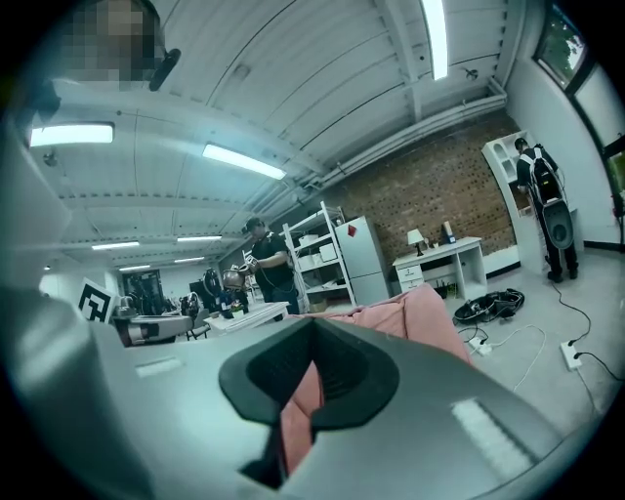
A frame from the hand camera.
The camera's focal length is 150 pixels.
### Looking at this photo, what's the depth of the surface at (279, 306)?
Roughly 1.23 metres

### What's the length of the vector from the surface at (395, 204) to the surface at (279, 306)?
Roughly 2.33 metres

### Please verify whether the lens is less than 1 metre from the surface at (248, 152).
No

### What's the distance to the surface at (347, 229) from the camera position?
Roughly 2.17 metres

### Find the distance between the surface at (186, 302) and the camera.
Roughly 3.48 metres

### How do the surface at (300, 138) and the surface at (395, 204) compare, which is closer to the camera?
The surface at (300, 138)

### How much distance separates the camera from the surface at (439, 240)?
Roughly 1.90 metres

